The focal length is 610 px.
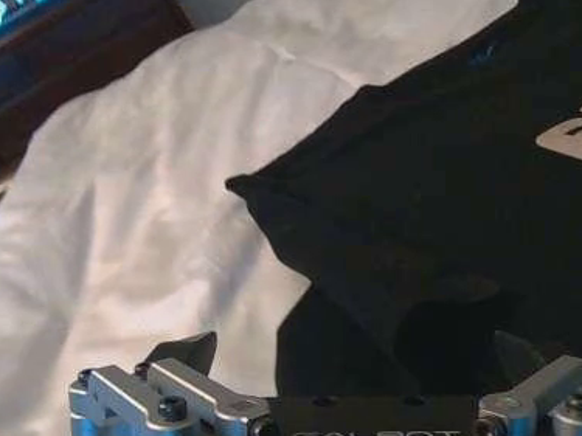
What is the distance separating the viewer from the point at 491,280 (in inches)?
10.72

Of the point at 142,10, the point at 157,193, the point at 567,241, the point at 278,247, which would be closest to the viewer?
the point at 567,241

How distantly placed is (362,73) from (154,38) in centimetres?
250.8

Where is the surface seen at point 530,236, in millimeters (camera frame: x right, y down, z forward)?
(113, 9, 284)

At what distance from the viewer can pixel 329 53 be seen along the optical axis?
2.205ft

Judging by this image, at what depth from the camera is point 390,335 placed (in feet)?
0.786

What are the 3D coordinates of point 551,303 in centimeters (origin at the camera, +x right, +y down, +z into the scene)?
(10.7, 3.5, 24.7)

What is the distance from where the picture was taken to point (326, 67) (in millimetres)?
638

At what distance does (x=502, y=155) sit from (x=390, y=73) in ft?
0.740

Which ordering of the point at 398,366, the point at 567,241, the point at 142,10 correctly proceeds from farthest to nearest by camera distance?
1. the point at 142,10
2. the point at 567,241
3. the point at 398,366

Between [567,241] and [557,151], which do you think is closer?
[567,241]

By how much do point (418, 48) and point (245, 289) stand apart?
317mm

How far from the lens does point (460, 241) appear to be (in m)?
0.305

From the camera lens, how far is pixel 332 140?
1.516ft

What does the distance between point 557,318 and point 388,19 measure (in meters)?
0.546

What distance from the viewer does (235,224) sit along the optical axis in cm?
42.5

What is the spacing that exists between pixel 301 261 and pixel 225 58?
70.5cm

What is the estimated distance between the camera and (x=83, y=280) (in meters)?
0.566

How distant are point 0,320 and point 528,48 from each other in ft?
1.515

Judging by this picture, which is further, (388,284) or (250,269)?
(250,269)

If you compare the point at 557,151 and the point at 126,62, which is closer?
the point at 557,151

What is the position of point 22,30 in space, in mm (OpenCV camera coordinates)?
(-1176, -825, 2733)

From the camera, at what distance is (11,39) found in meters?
2.731
